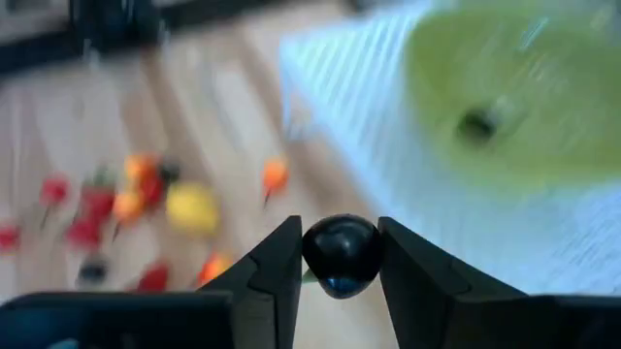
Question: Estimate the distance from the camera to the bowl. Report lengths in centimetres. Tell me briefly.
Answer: Somewhere near 24 centimetres.

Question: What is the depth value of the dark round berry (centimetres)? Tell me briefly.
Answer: Maybe 9 centimetres.

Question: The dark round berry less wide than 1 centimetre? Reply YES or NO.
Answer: NO

